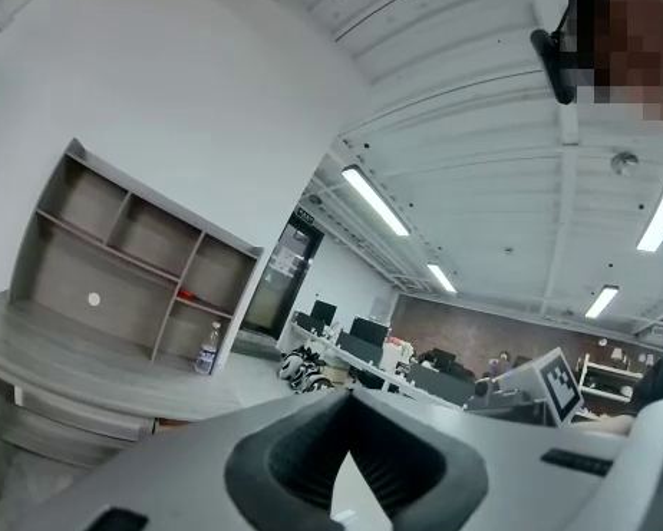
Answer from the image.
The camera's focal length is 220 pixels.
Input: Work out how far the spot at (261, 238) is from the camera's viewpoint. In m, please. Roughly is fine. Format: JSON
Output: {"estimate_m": 1.0}
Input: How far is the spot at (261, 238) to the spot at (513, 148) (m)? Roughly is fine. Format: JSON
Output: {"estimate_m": 2.1}
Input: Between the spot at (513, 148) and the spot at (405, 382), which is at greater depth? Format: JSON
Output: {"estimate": "spot at (405, 382)"}
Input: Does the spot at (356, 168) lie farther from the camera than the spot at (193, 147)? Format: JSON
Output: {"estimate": true}
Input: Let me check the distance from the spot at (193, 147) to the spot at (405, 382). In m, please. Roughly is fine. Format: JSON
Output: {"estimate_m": 2.6}
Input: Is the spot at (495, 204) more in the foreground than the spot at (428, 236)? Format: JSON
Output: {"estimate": true}
